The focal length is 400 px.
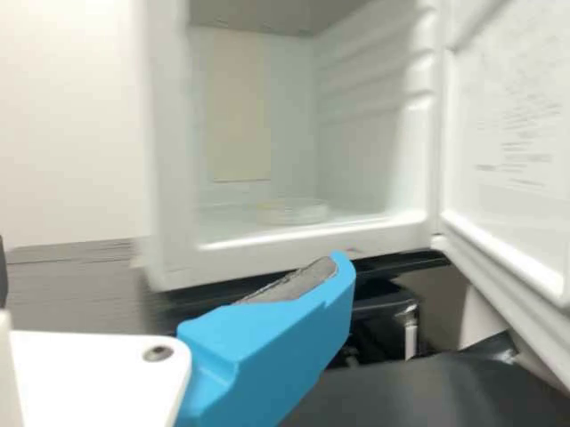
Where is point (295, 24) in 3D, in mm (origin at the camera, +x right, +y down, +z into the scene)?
(16, -285, 608)

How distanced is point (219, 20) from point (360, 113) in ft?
0.793

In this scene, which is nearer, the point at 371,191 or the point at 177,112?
the point at 177,112

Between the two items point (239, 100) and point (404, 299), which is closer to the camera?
point (404, 299)

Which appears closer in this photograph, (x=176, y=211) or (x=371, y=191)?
(x=176, y=211)

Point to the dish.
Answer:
(294, 213)

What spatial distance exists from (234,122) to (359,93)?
19.9cm

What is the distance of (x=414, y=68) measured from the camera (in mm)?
440

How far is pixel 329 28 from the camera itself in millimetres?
584

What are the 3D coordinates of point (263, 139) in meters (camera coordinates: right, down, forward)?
(-0.035, -0.120, 0.652)

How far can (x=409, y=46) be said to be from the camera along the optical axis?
0.443 metres

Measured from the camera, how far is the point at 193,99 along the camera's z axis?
1.939ft

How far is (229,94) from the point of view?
24.11 inches

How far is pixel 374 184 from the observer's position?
0.529 meters

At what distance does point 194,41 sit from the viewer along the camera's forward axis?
0.582m

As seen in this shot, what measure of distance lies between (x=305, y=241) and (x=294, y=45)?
37.5 cm

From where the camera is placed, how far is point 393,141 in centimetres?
48.6

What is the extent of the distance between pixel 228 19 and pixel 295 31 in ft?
0.353
